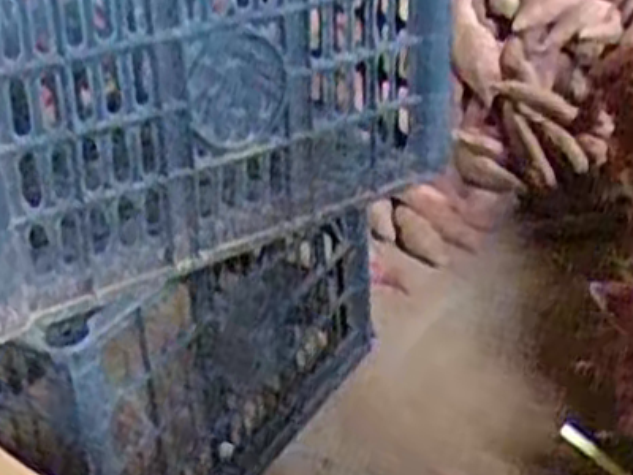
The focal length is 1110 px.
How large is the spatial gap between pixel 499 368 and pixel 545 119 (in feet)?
2.16

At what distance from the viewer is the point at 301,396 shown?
4.140 feet

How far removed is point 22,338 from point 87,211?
0.365 ft

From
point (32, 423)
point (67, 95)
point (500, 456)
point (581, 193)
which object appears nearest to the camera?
point (67, 95)

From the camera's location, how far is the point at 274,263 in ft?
3.89

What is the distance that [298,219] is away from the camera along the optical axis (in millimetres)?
1046

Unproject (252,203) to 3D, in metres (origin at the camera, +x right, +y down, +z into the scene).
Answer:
(-0.059, -0.031, 1.009)

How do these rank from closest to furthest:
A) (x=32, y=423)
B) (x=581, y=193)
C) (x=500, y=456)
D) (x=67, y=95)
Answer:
1. (x=67, y=95)
2. (x=32, y=423)
3. (x=500, y=456)
4. (x=581, y=193)

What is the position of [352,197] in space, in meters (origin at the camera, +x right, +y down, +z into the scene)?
(0.036, -0.041, 1.108)

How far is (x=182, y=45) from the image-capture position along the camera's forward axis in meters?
0.90

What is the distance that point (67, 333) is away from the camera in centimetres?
90.9

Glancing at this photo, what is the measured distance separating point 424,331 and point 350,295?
147mm

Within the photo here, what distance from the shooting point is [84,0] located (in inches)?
32.30

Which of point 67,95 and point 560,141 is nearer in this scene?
point 67,95

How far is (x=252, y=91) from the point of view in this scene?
0.97 m

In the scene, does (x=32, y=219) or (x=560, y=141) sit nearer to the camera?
(x=32, y=219)

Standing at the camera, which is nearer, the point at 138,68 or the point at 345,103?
the point at 138,68

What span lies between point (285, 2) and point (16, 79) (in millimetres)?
256

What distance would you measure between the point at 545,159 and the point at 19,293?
3.792 feet

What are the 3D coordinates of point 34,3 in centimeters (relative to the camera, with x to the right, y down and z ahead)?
(-20.5, -16.9, 79.3)

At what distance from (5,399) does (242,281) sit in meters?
0.27

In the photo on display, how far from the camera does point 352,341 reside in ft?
4.47

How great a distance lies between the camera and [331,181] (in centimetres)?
108.8
